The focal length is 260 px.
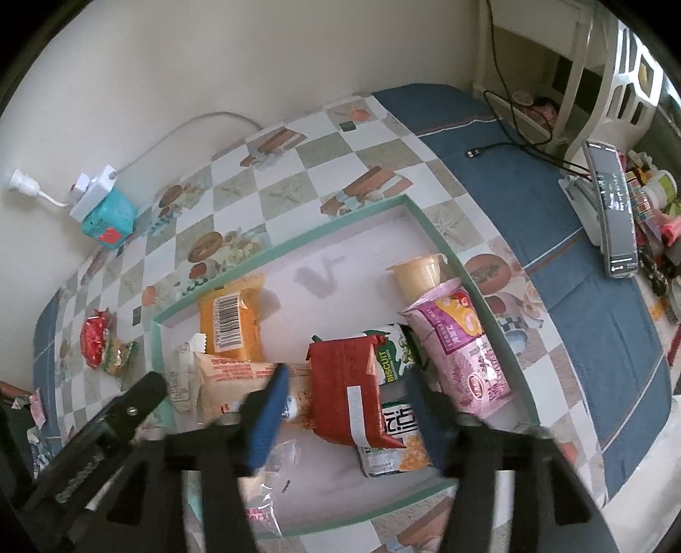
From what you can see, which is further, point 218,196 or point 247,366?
point 218,196

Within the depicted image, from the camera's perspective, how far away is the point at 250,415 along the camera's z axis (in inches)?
3.12

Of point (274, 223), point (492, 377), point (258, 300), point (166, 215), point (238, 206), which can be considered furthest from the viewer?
point (166, 215)

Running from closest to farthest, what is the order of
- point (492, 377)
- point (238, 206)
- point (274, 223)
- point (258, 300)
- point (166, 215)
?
point (492, 377) → point (258, 300) → point (274, 223) → point (238, 206) → point (166, 215)

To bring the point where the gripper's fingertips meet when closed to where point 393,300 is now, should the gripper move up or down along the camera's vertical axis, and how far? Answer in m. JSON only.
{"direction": "up", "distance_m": 0.036}

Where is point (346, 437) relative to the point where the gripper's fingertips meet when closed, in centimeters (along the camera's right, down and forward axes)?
(0.0, 4.4, 0.9)

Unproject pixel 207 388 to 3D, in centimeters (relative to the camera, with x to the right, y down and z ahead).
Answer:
(-8.3, 5.3, 13.6)

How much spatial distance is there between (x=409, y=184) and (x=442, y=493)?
297mm

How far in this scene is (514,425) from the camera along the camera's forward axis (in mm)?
161

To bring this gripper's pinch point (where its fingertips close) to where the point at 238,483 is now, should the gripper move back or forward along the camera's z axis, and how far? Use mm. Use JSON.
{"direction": "back", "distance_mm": 80}

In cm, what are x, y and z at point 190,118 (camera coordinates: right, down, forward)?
(-24.1, -28.1, 28.1)

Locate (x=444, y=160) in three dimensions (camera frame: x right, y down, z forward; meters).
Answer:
(0.121, -0.169, 0.268)

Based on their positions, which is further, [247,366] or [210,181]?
[210,181]

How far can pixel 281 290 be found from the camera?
23.6cm

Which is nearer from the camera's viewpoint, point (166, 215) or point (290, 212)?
point (290, 212)

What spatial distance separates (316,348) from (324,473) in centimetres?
10.7

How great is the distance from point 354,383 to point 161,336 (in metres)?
0.213

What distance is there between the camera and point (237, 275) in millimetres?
229

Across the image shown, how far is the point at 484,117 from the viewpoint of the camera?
298 millimetres

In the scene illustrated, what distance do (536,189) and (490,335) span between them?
0.702 feet

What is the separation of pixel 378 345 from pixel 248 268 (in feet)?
0.448

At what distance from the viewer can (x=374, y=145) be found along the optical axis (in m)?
0.292

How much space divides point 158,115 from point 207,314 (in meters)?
0.342

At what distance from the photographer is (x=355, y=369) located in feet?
0.496

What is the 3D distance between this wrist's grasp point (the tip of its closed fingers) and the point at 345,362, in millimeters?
25

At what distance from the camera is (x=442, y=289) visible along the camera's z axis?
0.186m

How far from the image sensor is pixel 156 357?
208 mm
